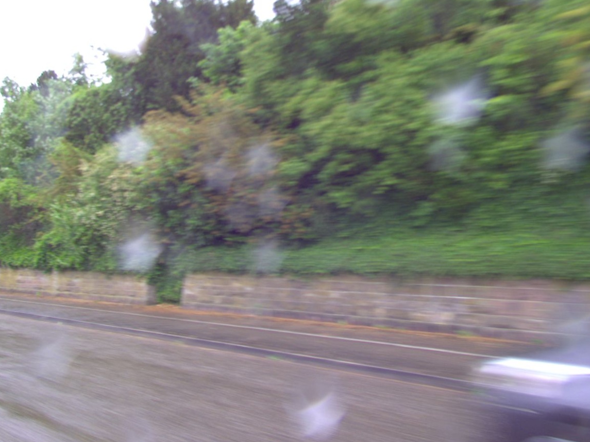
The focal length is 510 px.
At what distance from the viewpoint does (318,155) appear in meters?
9.66

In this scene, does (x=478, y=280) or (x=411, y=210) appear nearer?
(x=478, y=280)

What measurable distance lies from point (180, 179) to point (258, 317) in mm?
3637

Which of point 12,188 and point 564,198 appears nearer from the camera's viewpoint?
point 564,198

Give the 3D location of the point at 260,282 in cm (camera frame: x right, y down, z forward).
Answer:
(-80, 136, 1163)

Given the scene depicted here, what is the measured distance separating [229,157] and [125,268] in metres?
5.78

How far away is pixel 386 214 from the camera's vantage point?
10.3 m

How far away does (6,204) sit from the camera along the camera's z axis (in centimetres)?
1899

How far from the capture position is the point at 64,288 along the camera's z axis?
661 inches

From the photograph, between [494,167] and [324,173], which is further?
[324,173]

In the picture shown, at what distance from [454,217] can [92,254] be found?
35.5ft

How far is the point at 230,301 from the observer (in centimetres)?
1207

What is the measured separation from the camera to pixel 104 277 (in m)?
15.4

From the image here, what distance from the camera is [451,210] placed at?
9670 mm

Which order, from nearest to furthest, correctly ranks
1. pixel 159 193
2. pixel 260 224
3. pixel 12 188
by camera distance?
pixel 260 224 < pixel 159 193 < pixel 12 188

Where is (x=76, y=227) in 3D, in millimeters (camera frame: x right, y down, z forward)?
(-6708, 180, 15382)

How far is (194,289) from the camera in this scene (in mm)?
12947

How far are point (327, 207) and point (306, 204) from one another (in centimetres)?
47

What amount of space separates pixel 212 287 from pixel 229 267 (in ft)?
2.89

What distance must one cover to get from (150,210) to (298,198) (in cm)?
476

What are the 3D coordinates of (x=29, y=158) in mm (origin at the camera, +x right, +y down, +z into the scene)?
(-12196, -2818, 23040)

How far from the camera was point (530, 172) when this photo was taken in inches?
347

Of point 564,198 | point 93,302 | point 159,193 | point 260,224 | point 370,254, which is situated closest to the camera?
point 564,198
